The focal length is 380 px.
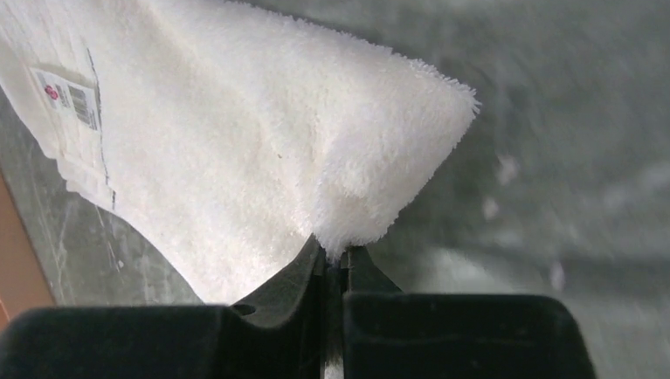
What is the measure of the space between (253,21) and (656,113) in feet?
0.477

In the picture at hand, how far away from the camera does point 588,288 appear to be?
0.122m

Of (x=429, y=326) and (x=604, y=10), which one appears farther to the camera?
(x=604, y=10)

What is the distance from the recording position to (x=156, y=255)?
286 millimetres

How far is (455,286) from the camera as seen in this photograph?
150 millimetres

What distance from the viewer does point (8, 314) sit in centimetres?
43.7

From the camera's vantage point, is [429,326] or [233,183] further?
[233,183]

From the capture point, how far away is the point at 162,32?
0.192m

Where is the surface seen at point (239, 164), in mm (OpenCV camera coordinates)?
(-44, -12, 180)

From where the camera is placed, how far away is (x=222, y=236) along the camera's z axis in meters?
0.200

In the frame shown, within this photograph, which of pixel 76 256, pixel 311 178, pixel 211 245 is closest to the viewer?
pixel 311 178

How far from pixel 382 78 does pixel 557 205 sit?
72 mm

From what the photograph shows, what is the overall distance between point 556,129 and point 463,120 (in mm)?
29

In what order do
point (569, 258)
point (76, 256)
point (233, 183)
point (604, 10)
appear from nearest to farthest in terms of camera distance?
point (604, 10) < point (569, 258) < point (233, 183) < point (76, 256)

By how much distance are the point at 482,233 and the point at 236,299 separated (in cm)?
13.3

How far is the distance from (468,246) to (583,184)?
0.149 ft

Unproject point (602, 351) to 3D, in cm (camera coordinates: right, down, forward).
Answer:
(9.2, 5.6, 12.4)

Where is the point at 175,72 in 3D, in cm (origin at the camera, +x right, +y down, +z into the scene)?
(-8.0, -5.8, 19.3)

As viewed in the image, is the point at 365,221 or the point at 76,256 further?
the point at 76,256

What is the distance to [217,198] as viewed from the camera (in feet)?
0.640

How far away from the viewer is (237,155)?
18.0 cm

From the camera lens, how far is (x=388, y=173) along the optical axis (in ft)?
0.407

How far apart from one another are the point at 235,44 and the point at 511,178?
12.2cm
